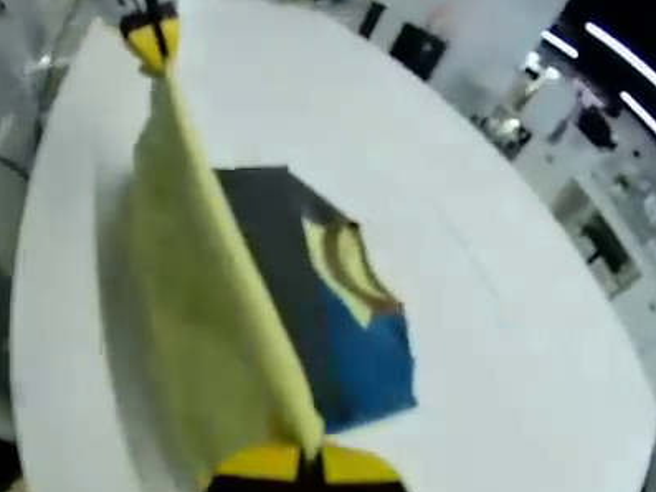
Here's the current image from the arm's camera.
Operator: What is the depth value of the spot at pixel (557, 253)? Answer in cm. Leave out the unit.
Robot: 74.1
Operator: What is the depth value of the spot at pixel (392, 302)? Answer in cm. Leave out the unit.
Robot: 37.9
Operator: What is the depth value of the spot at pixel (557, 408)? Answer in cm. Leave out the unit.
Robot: 39.3
